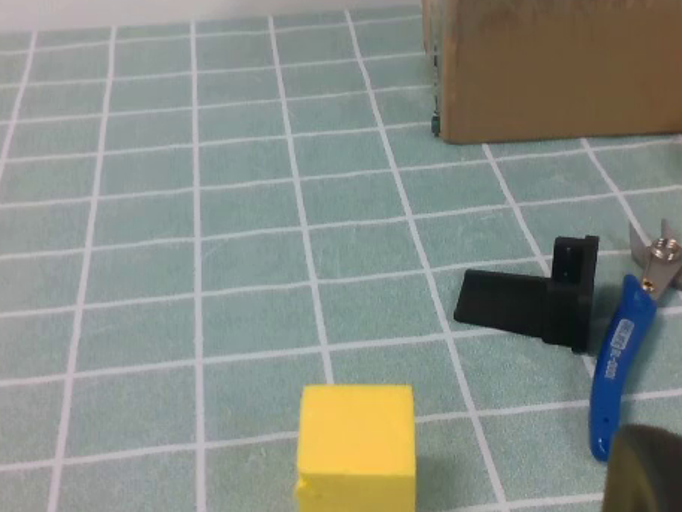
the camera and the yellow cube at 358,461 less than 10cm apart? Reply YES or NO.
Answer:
NO
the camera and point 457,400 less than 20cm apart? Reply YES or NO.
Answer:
NO
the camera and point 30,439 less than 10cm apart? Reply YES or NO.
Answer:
NO
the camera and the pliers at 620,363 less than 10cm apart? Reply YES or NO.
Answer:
NO
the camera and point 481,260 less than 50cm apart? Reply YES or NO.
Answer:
YES
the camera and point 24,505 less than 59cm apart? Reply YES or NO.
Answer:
YES
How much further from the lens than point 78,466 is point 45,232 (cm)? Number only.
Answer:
11
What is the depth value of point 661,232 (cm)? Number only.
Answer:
39
